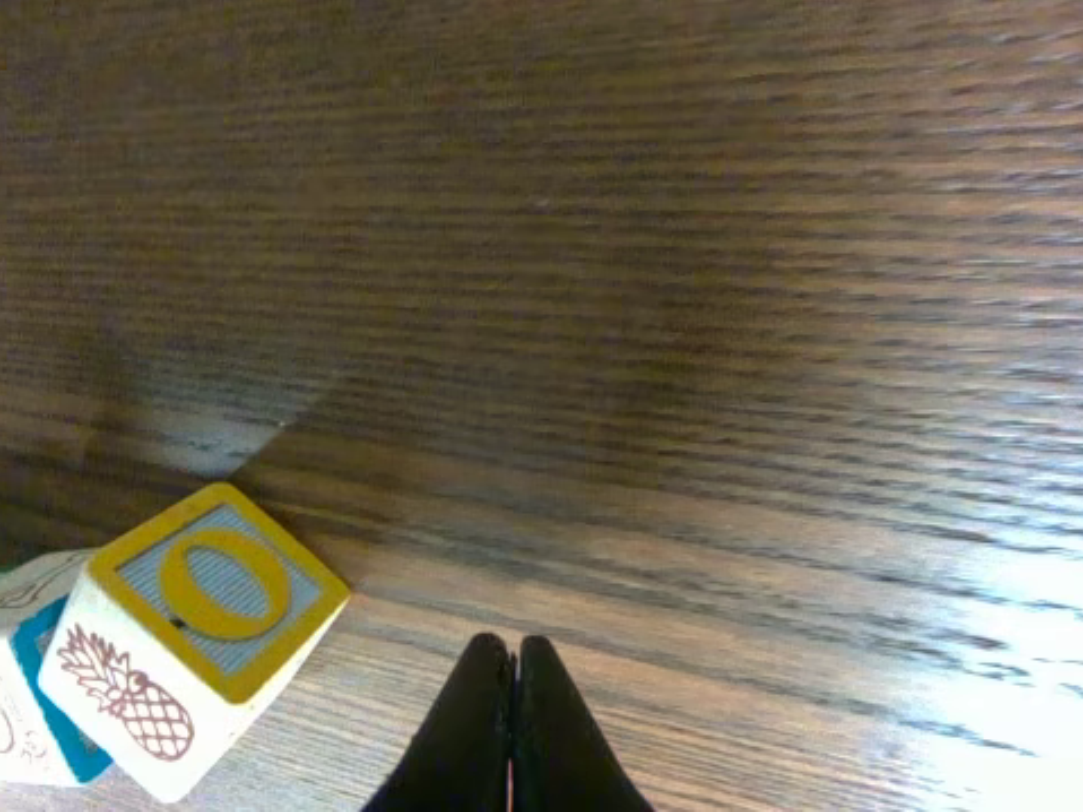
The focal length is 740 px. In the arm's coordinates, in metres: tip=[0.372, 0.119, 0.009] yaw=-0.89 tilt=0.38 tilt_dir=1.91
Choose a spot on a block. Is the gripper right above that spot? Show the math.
Block: at (204, 607)
Going straight down, the gripper lands at: (548, 600)
Offset right in the image: about -0.046 m
Offset up in the image: about 0.001 m
Image right, in the arm's axes = (cos(yaw), sin(yaw)) = (cos(-0.89), sin(-0.89)) = (0.629, -0.777)
Image up, in the arm's axes = (-sin(yaw), cos(yaw)) = (0.777, 0.629)
Move = offset right * image right + offset up * image up = -0.046 * (0.629, -0.777) + 0.001 * (0.777, 0.629) = (-0.028, 0.036) m
Target = tip + move = (0.372, 0.119) + (-0.028, 0.036) = (0.344, 0.155) m
Distance to move = sqrt((-0.028)^2 + 0.036^2) = 0.046 m
Lined up (within 0.02 m)? 0.046 >= 0.02, so no
